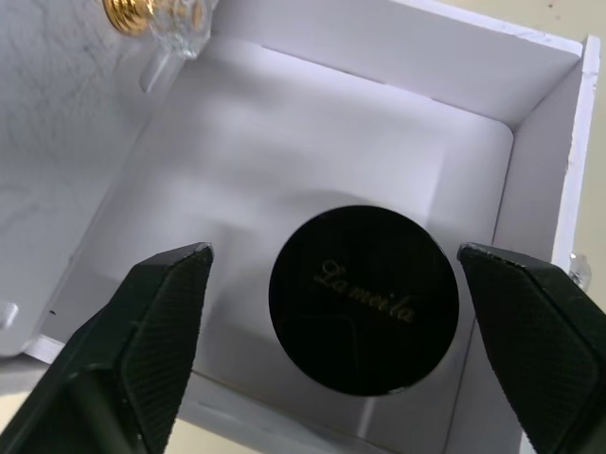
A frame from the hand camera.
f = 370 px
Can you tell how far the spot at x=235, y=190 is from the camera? 0.127 m
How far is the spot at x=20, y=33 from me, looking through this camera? 0.065 m
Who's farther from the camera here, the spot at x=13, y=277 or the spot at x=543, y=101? The spot at x=543, y=101
